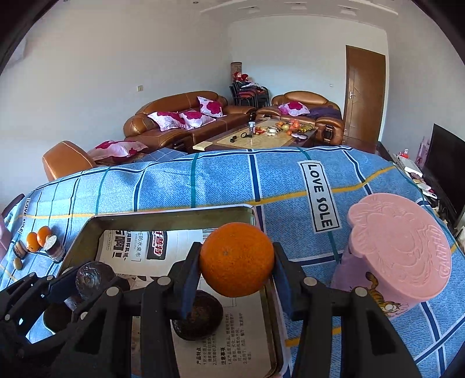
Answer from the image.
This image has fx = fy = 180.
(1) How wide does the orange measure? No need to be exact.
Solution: 43 mm
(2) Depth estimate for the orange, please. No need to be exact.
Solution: 91 mm
